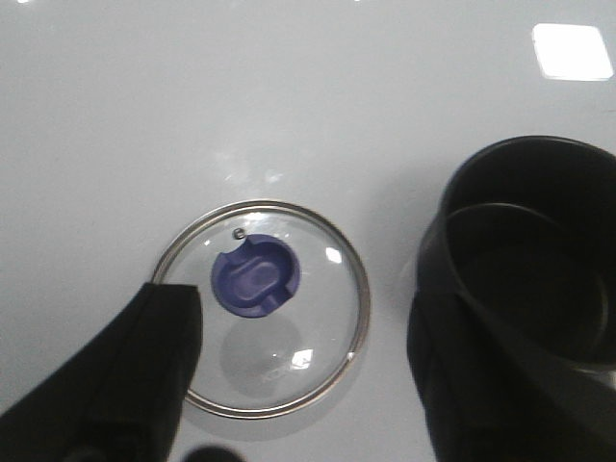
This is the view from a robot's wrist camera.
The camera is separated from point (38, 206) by 0.398 metres.
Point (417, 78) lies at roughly 0.495 metres from the camera.
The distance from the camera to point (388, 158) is 0.443 metres.
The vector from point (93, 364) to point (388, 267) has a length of 0.325 metres.
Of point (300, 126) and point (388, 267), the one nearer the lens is point (388, 267).
